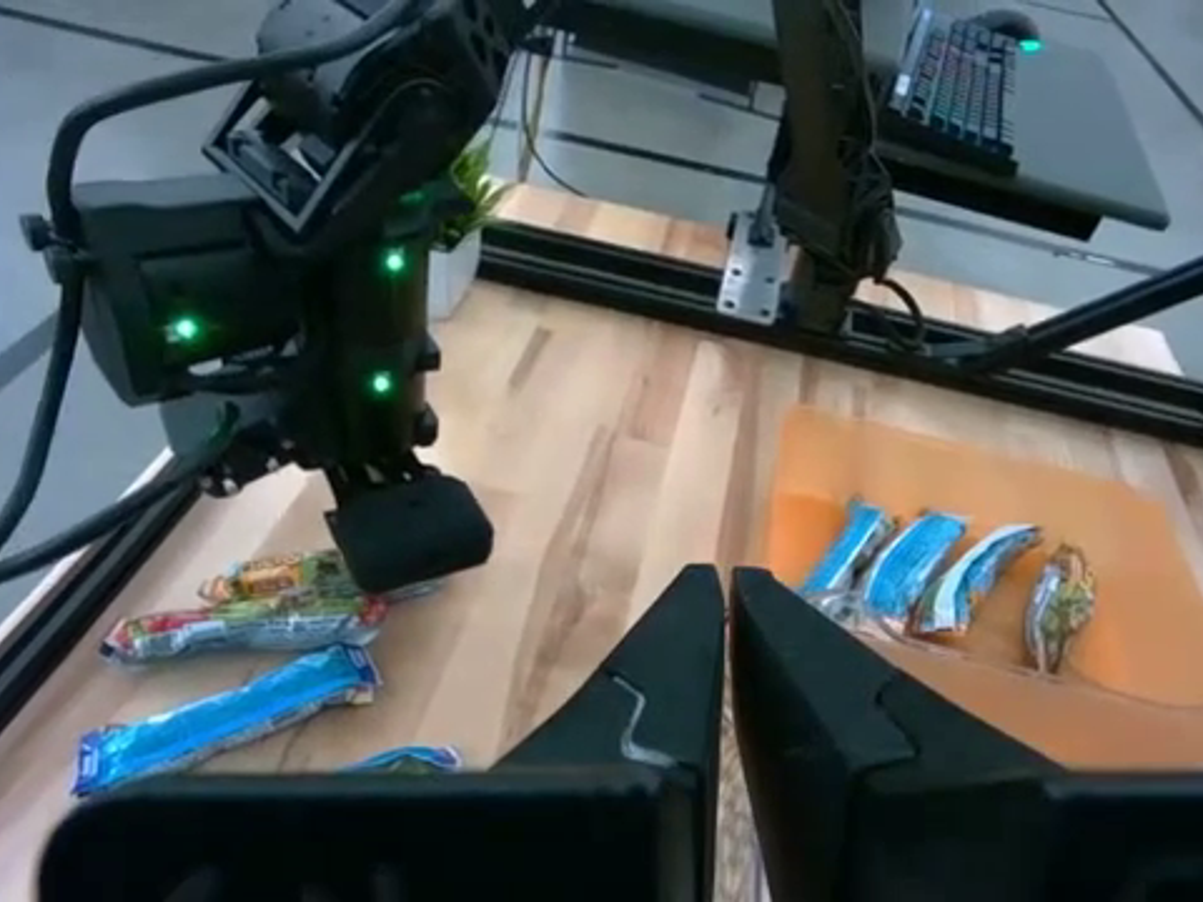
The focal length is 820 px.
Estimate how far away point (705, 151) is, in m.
2.826
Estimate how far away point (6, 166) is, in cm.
216.5
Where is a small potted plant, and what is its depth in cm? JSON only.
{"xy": [457, 251], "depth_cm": 61.9}
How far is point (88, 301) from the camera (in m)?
0.290
